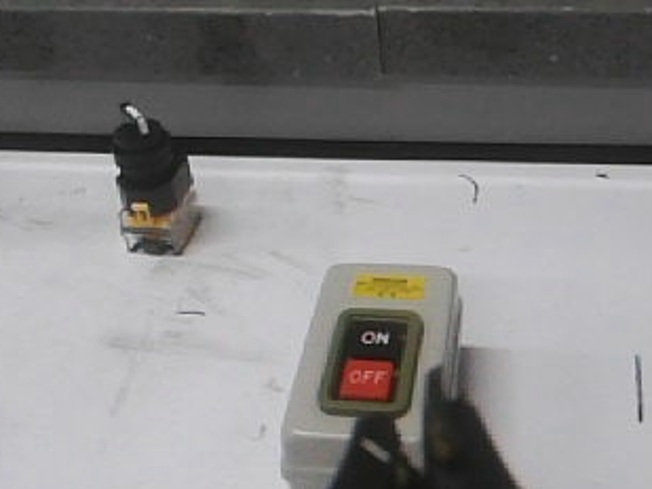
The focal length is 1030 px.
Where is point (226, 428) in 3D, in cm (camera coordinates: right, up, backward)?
(-4.0, -7.5, -42.8)

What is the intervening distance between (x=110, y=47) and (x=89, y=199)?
0.08 metres

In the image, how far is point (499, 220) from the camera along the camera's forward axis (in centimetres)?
51.4

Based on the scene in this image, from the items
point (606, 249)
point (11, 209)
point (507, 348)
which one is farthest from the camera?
point (11, 209)

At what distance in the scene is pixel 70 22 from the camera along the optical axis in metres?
0.55

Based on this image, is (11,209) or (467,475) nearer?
(467,475)

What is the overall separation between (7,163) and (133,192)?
0.14 meters

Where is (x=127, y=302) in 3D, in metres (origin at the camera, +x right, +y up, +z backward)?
(-0.093, -0.027, -0.498)

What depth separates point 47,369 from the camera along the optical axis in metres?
0.47

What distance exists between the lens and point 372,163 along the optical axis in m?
0.57

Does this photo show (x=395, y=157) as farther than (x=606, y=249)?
Yes

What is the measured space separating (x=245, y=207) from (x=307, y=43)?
92mm

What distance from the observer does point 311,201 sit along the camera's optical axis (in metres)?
0.55

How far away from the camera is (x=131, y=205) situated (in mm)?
508

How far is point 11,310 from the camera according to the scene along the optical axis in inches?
19.83

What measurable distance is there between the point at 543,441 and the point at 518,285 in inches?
3.67

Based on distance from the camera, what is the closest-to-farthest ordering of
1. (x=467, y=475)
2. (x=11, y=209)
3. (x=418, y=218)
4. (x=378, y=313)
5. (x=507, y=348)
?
(x=467, y=475) < (x=378, y=313) < (x=507, y=348) < (x=418, y=218) < (x=11, y=209)

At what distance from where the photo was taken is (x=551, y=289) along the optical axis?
46.9 centimetres

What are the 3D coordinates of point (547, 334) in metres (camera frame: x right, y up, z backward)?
(0.097, -0.039, -0.448)

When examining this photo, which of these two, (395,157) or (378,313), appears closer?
(378,313)

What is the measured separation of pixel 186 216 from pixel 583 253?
0.647ft

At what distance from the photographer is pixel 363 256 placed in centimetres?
50.4

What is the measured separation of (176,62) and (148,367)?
173 millimetres
